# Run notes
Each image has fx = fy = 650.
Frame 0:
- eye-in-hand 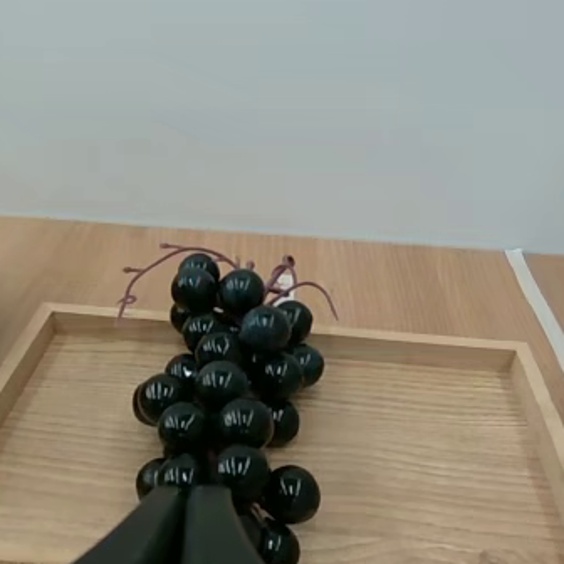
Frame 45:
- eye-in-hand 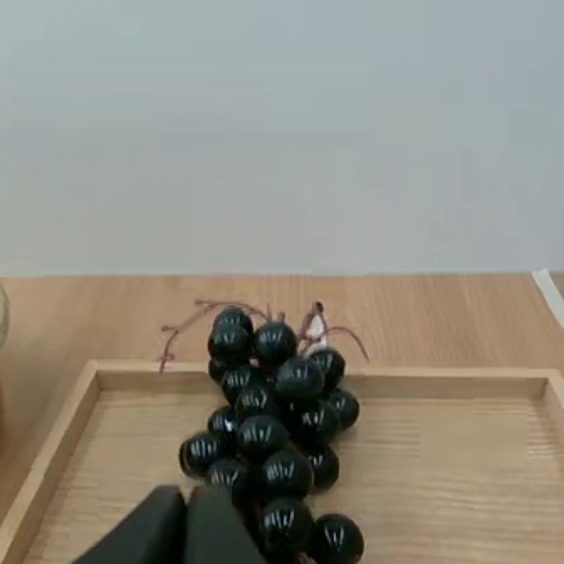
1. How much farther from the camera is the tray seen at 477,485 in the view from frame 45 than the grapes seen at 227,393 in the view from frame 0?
5.0cm
